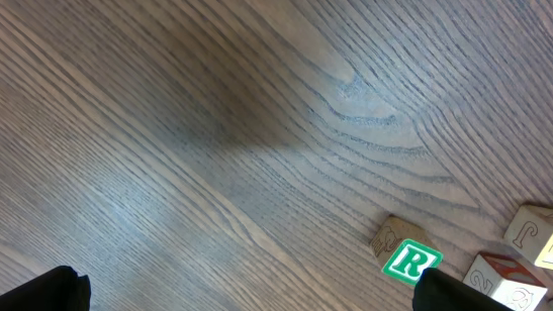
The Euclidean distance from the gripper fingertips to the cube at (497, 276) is 22 cm.
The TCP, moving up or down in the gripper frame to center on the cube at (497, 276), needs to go 9 cm down.
